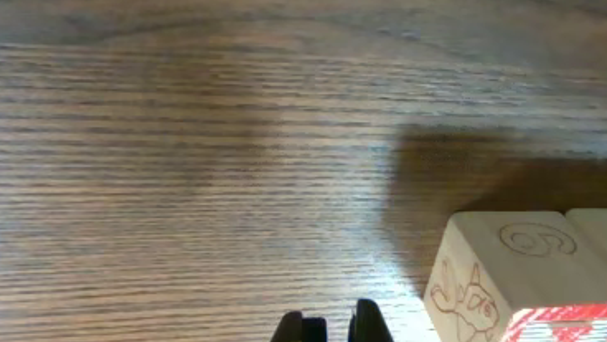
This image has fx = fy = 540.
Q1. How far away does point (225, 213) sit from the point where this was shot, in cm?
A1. 11.3 cm

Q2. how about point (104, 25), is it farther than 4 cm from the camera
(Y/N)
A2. Y

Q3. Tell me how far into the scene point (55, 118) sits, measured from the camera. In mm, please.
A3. 96 mm

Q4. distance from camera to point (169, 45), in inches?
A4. 3.6 in

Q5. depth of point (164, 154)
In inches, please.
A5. 4.1 in

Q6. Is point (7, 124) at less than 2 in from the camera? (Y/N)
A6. N

